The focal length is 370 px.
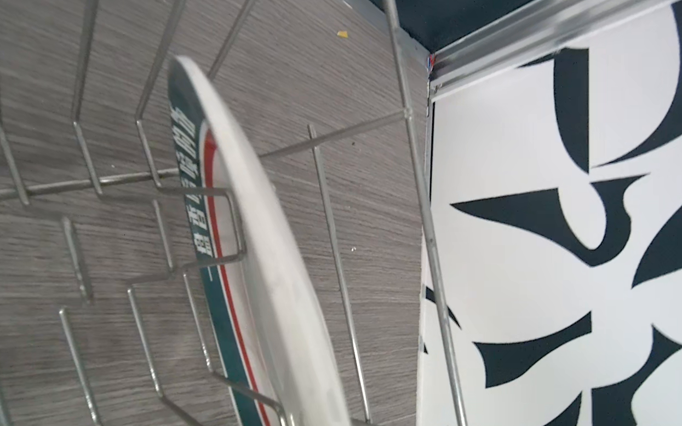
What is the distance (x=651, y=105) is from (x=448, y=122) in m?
0.19

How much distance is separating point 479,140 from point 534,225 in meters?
0.11

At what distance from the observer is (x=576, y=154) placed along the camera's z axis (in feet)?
1.11

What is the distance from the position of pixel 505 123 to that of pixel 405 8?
14.6 cm

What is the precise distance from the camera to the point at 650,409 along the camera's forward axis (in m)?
0.26

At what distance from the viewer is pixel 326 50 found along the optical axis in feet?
0.98

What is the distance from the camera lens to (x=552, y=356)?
1.037ft

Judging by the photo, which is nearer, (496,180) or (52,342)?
(52,342)

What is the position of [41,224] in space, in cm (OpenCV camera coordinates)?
(-13.4, 0.6, 16.5)

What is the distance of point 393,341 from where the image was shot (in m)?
0.31

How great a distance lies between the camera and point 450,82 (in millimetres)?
440

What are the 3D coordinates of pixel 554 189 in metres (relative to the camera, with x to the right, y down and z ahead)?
(0.196, -0.018, 0.347)

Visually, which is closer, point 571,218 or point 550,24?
point 571,218

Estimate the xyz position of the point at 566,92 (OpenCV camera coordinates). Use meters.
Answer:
(0.207, -0.101, 0.357)

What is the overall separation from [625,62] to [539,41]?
75 millimetres

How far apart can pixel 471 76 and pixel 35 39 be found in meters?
0.38

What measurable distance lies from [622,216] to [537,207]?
66 mm

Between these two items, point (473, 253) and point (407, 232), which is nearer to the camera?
point (407, 232)

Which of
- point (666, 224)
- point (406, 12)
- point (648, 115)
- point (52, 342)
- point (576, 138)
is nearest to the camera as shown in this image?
point (52, 342)

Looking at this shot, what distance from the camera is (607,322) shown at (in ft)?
0.96

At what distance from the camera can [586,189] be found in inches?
12.87

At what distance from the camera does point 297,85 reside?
275 mm

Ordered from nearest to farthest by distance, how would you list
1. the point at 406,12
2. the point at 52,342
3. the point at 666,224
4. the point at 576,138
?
the point at 52,342 < the point at 666,224 < the point at 576,138 < the point at 406,12
